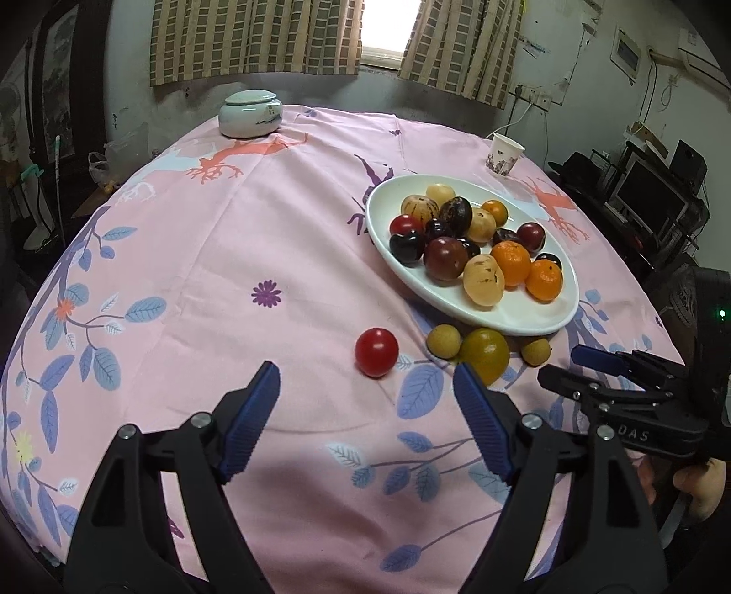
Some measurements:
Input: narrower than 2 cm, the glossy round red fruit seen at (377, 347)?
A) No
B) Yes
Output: A
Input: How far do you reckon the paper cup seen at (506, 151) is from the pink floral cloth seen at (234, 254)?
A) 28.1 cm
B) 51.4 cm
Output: B
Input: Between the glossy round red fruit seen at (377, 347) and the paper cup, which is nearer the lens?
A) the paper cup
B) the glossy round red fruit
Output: B
